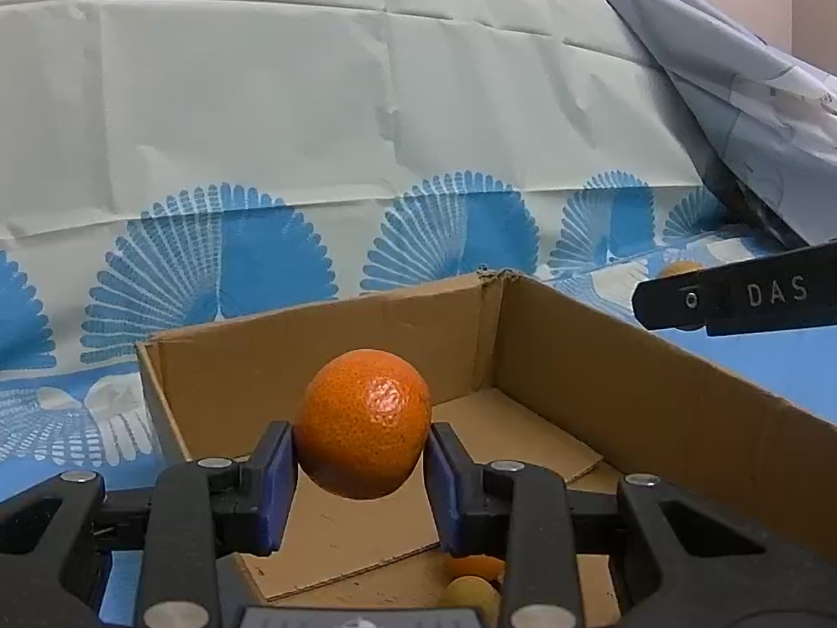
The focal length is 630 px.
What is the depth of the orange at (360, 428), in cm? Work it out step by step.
Physical size ≈ 3.7 cm
Endpoints: (337, 495), (387, 353)
Apparent size = √((387 - 337)² + (495 - 353)²) = 151 px
Depth = focal length · physical size / apparent size = 630 · 3.7 / 151 = 15.4 cm
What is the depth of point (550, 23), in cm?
81.3
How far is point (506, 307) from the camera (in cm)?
48.4
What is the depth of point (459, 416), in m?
0.474
